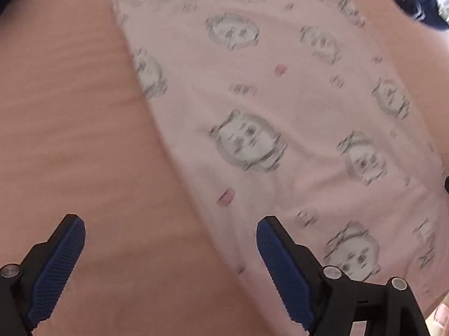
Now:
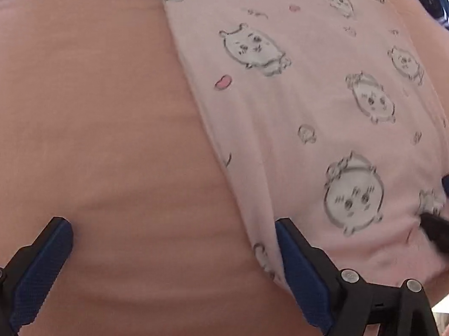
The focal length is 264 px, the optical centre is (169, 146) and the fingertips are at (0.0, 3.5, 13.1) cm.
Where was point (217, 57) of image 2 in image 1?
[214, 163]
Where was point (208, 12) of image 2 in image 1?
[194, 101]
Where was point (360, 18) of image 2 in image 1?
[344, 57]
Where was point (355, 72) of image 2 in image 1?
[345, 134]
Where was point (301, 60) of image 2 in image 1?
[295, 139]
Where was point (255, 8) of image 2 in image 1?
[242, 82]
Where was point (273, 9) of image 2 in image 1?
[260, 78]
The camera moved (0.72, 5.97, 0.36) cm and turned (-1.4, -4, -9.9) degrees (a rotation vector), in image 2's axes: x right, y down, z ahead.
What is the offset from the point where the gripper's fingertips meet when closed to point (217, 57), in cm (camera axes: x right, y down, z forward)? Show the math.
In image 1: (214, 163)
Lens distortion: small
Corrected for the turn = (214, 163) rotated by (1.4, 4, 9.9) degrees = (230, 166)
Disparity in y = 166 − 57 = 109 px
Pixels from centre = 166 − 146 = 20 px
Depth = (focal length × move down − pixels from centre × move ahead) / disparity = (264 × 5.97 − 20 × 0.36) / 109 = (1576.08 − 7.2) / 109 = 1568.88 / 109 = 14.4 cm
Right of the camera ≈ 2.7 cm
Down from the camera ≈ -5.1 cm
Offset = (right, down, depth) − fingertips = (2.7, -5.1, 14.4) − (0.0, 3.5, 13.1) = (2.7, -8.6, 1.3) cm
Between the fingers? no
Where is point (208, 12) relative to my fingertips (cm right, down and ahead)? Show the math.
In image 1: (194, 101)
Lens distortion: too large to triangulate
Depth by eye ≈ 16.1 cm
Right of the camera ≈ 2.6 cm
Down from the camera ≈ -9.1 cm
Offset = (right, down, depth) − fingertips = (2.6, -9.1, 16.1) − (0.0, 3.5, 13.1) = (2.6, -12.6, 3.0) cm
Between the fingers? no
